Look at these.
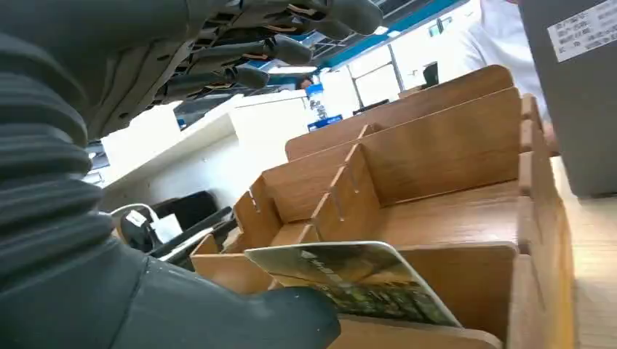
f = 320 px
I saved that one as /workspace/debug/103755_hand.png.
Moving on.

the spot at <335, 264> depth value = 3.2 inches
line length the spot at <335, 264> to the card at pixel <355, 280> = 0.3 inches
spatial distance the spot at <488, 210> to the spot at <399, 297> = 4.3 inches
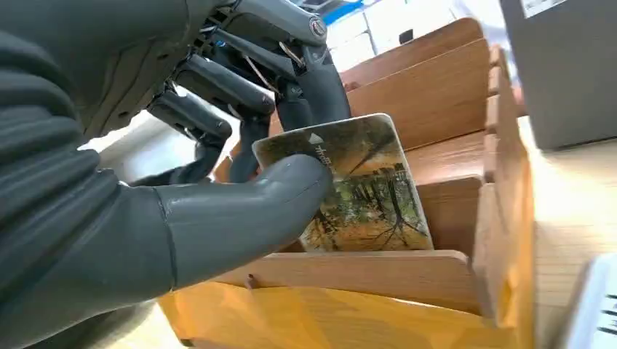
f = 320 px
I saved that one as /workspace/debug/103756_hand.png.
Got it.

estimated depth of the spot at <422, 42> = 7.8 inches
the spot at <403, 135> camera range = 8.0 inches
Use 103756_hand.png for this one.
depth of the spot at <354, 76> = 9.0 inches
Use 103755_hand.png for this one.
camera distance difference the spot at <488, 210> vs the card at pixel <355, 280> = 3.2 inches
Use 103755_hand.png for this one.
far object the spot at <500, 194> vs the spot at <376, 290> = The spot at <500, 194>
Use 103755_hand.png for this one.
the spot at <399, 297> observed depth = 3.2 inches
